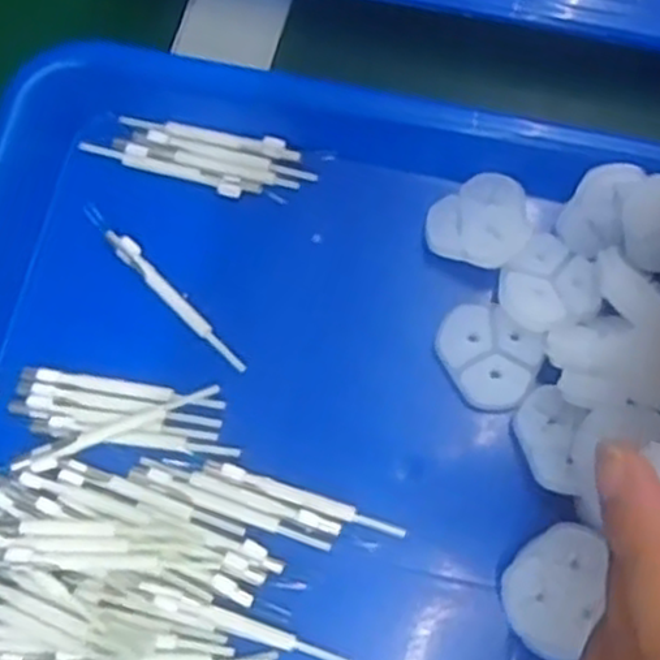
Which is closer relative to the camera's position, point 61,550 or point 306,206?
point 61,550

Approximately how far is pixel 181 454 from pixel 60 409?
45 millimetres

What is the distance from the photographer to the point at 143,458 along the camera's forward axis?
0.308m

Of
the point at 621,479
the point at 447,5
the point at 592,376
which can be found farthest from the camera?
the point at 447,5

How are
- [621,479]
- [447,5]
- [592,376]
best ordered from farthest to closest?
[447,5] > [592,376] > [621,479]

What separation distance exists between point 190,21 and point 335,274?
0.415ft

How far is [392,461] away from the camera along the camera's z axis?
1.001ft

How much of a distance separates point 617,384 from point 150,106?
194mm

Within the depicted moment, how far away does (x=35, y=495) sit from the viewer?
304 mm

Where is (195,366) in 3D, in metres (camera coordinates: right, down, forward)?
(-0.046, 0.012, 0.316)

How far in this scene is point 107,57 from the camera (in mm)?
319

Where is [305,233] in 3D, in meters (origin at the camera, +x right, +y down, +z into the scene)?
(-0.009, -0.036, 0.327)

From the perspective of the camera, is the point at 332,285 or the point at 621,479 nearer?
the point at 621,479

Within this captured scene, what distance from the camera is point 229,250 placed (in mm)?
325

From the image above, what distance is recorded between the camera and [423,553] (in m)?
0.298

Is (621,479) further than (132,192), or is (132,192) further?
(132,192)

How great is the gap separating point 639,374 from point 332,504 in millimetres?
108

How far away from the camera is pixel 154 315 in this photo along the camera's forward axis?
0.320 m

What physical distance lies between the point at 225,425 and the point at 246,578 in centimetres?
5.0

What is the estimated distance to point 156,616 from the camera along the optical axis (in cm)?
29.4

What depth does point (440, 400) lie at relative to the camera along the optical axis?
1.014 feet

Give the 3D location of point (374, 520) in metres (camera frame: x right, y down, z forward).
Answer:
(0.015, 0.062, 0.301)
